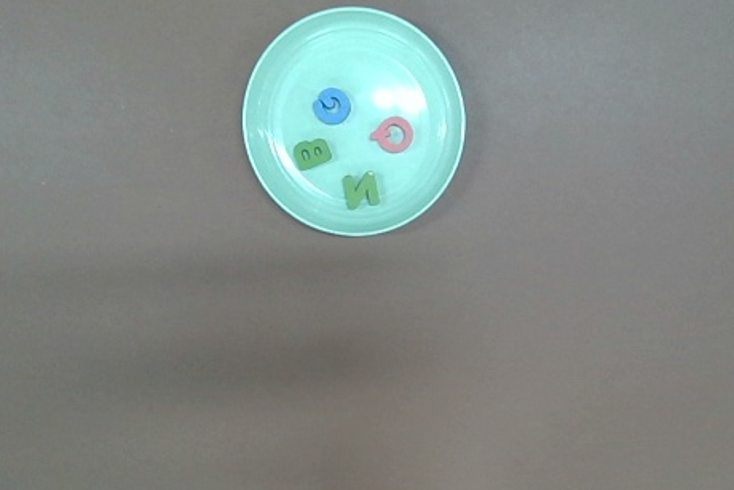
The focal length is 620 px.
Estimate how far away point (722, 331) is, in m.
0.610
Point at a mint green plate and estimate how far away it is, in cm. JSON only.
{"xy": [355, 122], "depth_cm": 56.8}
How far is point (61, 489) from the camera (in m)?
0.652
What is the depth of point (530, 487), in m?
0.647
